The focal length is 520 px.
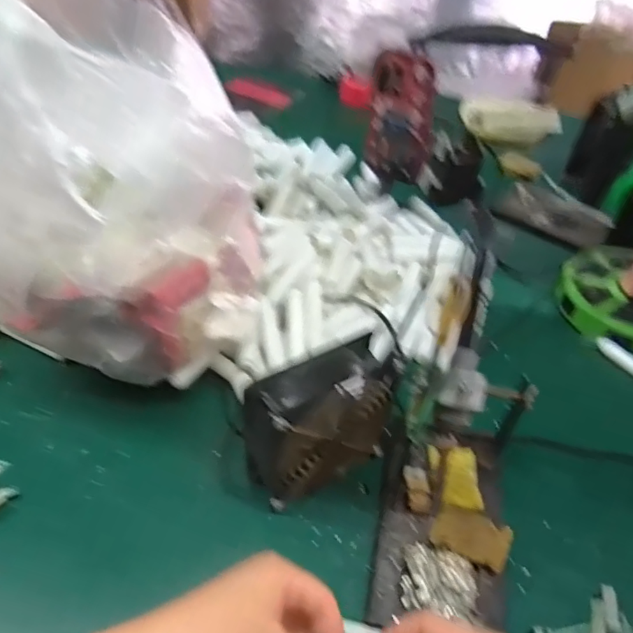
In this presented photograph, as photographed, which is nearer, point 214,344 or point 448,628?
point 448,628

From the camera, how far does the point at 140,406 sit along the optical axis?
48.8cm

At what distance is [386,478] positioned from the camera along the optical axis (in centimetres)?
43.0

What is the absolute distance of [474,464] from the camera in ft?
1.425

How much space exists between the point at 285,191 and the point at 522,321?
35.3 centimetres

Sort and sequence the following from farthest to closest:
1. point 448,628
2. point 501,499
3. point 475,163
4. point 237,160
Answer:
point 475,163
point 237,160
point 501,499
point 448,628

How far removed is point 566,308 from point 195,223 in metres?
0.419

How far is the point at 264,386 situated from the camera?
367 mm

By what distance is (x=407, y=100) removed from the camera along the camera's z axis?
0.690 metres

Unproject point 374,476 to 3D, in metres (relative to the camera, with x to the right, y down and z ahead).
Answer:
(0.050, 0.141, 0.431)

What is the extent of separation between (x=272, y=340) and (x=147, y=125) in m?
0.216

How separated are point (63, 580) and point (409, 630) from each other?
0.253 m

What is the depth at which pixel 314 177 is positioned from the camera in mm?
807

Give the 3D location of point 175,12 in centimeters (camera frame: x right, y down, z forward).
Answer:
(-12.1, -24.9, 51.5)

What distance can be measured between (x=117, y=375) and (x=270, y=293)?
6.76 inches

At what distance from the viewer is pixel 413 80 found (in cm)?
66.7

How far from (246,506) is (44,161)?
273mm

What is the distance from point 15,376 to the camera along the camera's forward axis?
50.1 centimetres

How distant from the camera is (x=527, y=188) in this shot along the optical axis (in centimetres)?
82.0

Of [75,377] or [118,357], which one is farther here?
[75,377]

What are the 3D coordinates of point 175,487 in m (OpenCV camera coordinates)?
(-0.119, 0.146, 0.417)

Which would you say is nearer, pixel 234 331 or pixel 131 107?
pixel 131 107

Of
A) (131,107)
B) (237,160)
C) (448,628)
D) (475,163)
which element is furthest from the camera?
(475,163)
